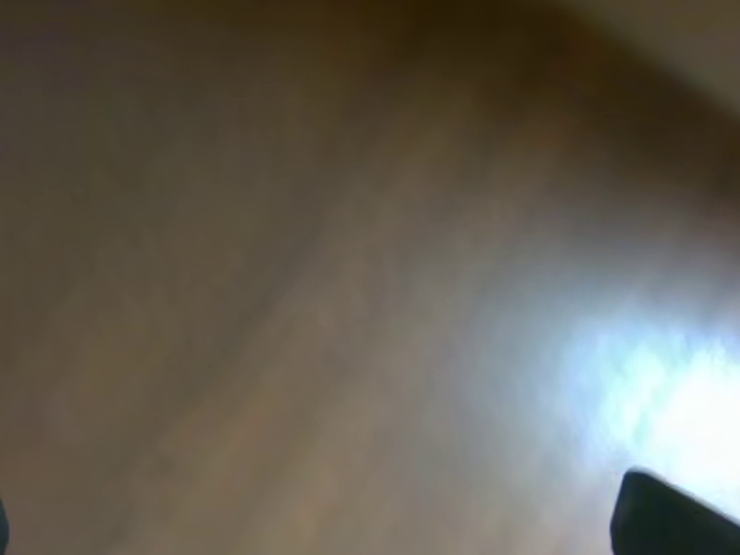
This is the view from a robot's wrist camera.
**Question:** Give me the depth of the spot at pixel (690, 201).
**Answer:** 40.0 cm

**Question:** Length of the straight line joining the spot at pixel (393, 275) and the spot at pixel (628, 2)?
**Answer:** 22.2 cm

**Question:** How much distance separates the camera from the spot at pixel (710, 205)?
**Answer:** 40.1 cm

